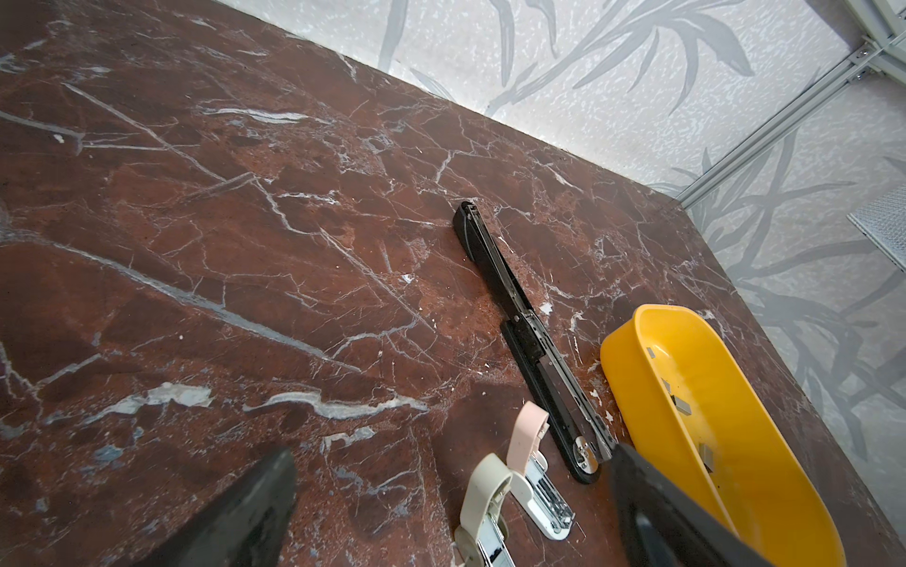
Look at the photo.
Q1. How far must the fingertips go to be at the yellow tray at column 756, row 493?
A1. 0.447 m

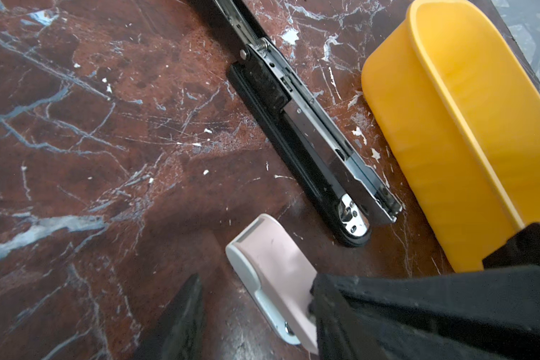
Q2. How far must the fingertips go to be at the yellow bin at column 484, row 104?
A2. 0.314 m

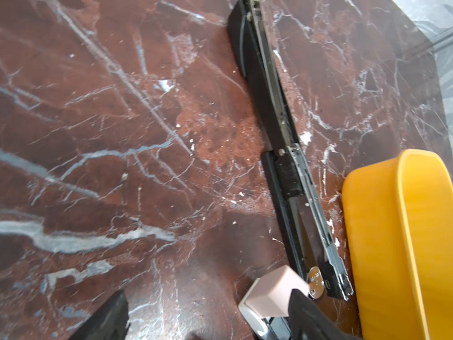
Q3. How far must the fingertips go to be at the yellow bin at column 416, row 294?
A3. 0.218 m

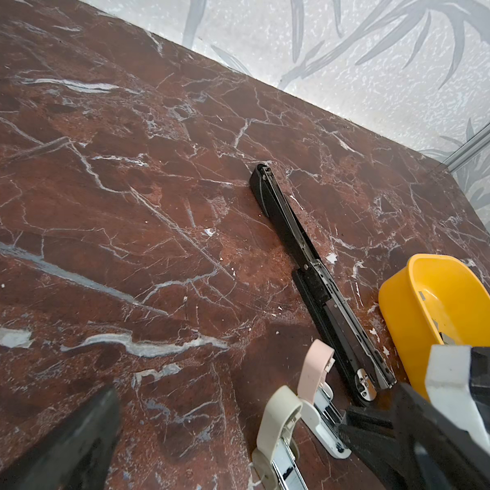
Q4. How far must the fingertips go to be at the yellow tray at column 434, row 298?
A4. 0.431 m

